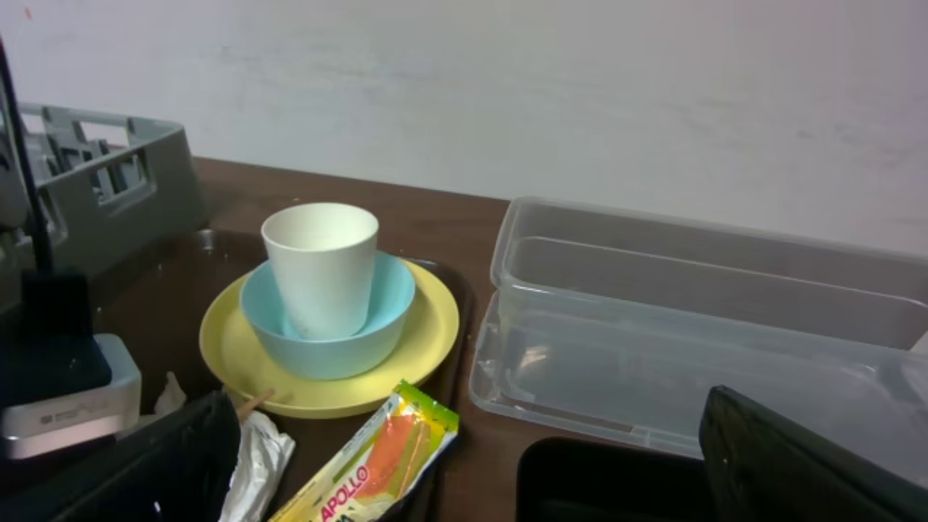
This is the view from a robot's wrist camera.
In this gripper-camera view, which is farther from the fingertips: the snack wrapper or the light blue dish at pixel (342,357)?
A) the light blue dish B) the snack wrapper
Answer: A
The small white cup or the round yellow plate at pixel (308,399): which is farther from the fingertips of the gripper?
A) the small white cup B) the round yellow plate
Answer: A
